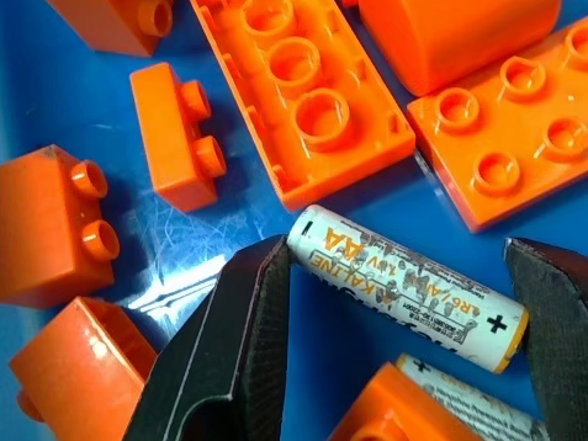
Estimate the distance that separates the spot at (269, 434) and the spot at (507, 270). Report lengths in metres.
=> 0.060
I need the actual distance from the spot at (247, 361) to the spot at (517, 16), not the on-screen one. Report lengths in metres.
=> 0.083
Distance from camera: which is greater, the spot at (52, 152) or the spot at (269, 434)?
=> spot at (52, 152)
